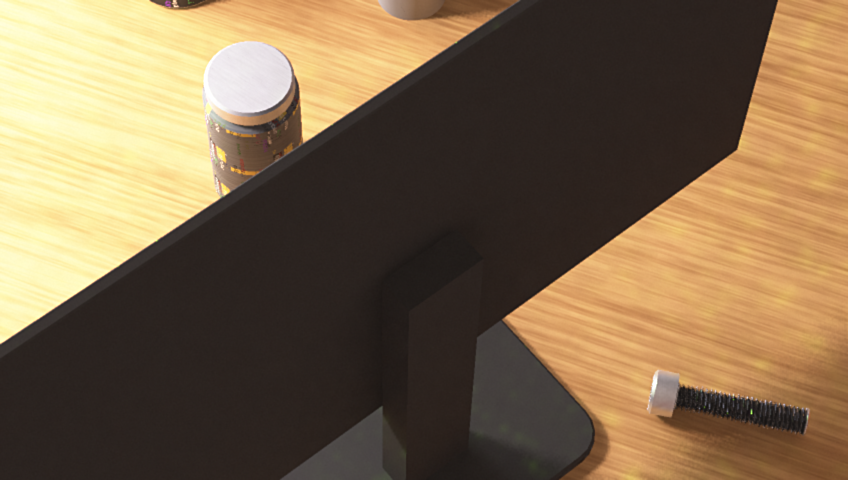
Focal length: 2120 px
Judging by depth only, is the jar at (249, 111) nearer to the viewer than the spot at pixel (90, 404)? Write 1 for yes and 0 for no. -> 0
If I'm looking through this camera, how far away is the bolt at (723, 405), in m? -> 1.46 m.
Looking at this photo, what's the depth of the spot at pixel (44, 308), in m? -> 1.52 m.
Find the distance between the spot at pixel (511, 427) and the camera. Answer in m. -> 1.47 m.
Is the spot at pixel (393, 378) set back farther from the camera than the spot at pixel (117, 110)? Write 1 for yes and 0 for no. -> 0
For the log: distance between the bolt at (723, 405) and the jar at (249, 111), in m? -> 0.38 m.
